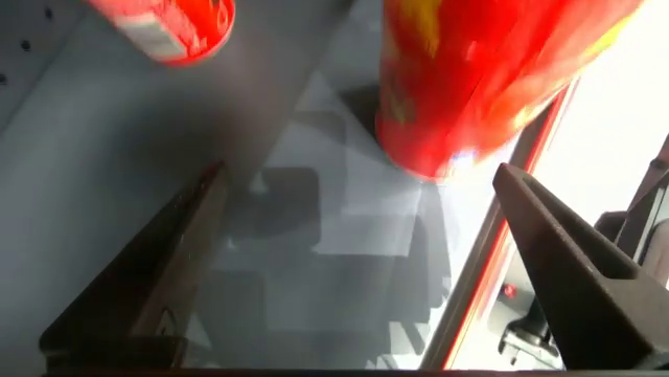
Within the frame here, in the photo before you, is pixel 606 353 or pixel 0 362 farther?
pixel 0 362

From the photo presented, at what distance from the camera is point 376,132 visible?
0.593ft

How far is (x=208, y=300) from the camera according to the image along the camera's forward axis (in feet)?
0.574

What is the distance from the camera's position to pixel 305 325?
0.167 m

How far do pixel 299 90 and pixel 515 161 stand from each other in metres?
0.122

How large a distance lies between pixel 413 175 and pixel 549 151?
7.0cm

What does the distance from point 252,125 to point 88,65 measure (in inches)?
4.71

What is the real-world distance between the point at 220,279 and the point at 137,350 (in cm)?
11.7

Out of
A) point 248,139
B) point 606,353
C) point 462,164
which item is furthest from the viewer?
point 248,139

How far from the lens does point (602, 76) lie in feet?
0.606

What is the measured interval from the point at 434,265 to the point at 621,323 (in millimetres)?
99

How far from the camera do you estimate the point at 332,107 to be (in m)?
0.191

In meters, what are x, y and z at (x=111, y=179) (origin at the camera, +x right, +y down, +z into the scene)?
(-0.128, -0.007, 0.195)

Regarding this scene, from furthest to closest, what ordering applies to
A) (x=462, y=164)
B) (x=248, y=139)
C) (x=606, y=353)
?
(x=248, y=139) → (x=462, y=164) → (x=606, y=353)

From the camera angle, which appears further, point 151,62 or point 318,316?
point 151,62

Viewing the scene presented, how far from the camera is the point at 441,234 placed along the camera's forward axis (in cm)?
17.0

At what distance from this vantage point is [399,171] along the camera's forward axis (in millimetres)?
179

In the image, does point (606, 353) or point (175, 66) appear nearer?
point (606, 353)

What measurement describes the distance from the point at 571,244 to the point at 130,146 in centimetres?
21.5

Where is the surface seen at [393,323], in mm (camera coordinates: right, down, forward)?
(29, 63, 164)

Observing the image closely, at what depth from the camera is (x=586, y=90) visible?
0.590 ft

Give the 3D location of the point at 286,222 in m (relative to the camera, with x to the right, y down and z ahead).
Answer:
(-0.025, 0.016, 0.179)

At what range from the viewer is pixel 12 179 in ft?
0.661
